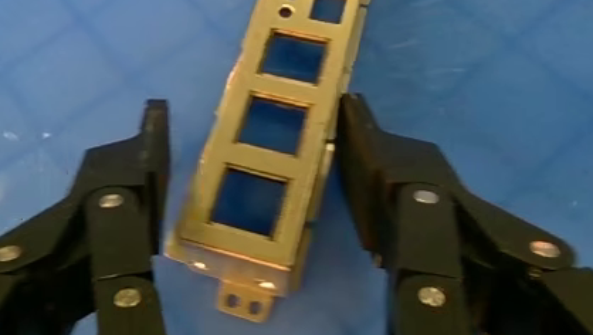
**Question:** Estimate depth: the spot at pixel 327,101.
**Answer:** Roughly 0.162 metres.

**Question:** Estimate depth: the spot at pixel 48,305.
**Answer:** Roughly 0.109 metres.

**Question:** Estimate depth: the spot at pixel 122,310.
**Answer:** Roughly 0.093 metres.

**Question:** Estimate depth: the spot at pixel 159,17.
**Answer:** Roughly 0.204 metres.

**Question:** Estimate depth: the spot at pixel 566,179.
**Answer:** Roughly 0.178 metres.

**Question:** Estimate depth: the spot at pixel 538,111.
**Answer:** Roughly 0.187 metres.

